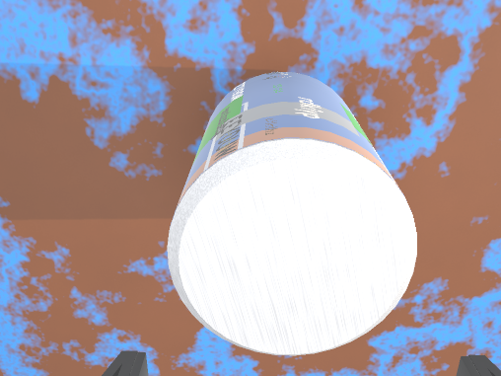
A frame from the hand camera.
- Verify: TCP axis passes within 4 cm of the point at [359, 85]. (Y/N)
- N
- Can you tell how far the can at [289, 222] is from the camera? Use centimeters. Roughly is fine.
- about 14 cm
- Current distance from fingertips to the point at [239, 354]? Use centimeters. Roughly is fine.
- about 20 cm
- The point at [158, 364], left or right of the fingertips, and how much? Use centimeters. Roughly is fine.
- left 7 cm
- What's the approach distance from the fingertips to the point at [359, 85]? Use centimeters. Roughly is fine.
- about 15 cm
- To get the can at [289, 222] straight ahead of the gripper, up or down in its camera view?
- up
